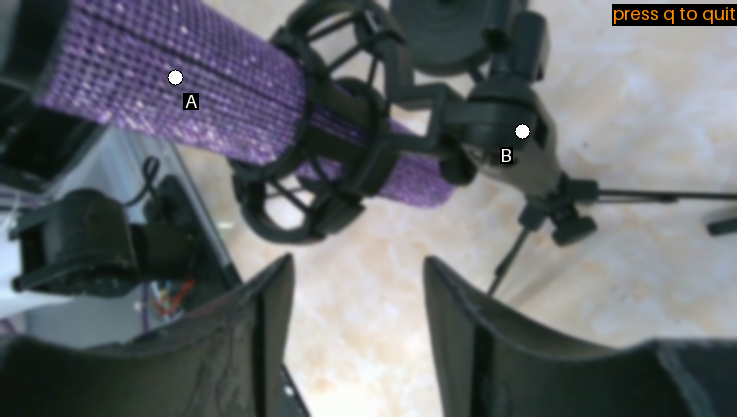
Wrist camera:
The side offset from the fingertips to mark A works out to 4.3 centimeters left.
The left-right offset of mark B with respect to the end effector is 3.8 centimeters right.
